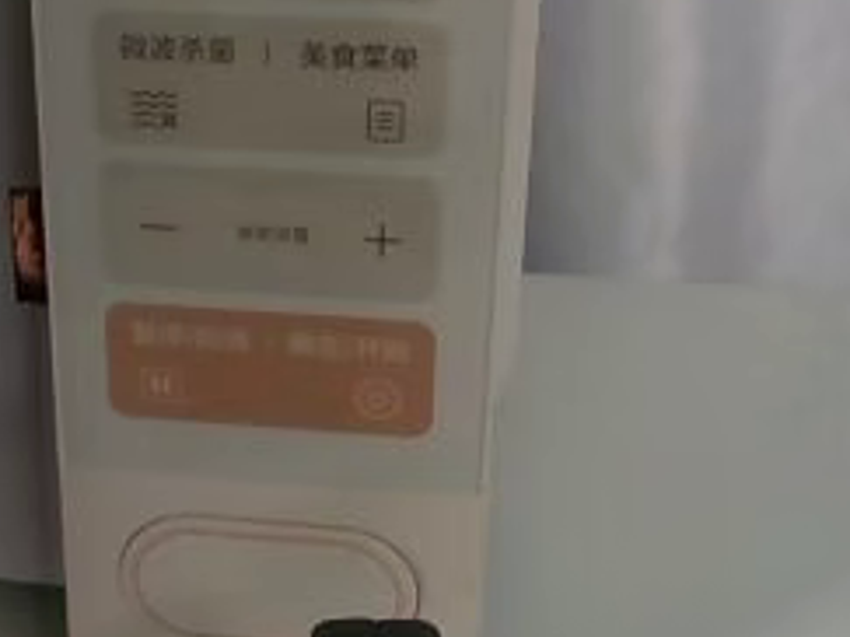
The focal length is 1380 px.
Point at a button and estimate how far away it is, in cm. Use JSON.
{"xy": [211, 575], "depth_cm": 26.9}
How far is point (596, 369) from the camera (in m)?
0.427
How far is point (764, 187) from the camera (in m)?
0.570
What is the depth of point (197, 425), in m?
0.256
